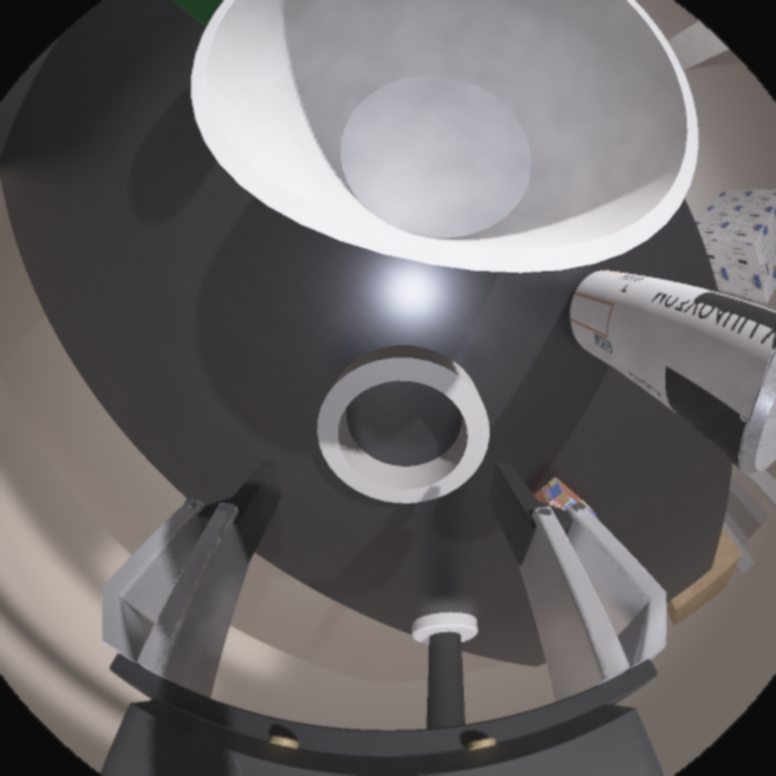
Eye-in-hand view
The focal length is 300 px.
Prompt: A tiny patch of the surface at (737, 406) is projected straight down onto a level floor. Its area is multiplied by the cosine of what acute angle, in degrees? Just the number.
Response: 90

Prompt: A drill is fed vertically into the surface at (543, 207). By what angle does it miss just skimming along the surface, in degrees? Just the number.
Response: 8

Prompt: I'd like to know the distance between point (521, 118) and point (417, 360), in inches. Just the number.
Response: 6.0

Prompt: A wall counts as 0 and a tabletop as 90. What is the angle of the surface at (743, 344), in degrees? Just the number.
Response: 0

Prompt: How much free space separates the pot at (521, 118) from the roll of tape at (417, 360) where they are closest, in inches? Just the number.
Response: 2.1

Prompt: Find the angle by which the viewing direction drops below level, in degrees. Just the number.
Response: 66

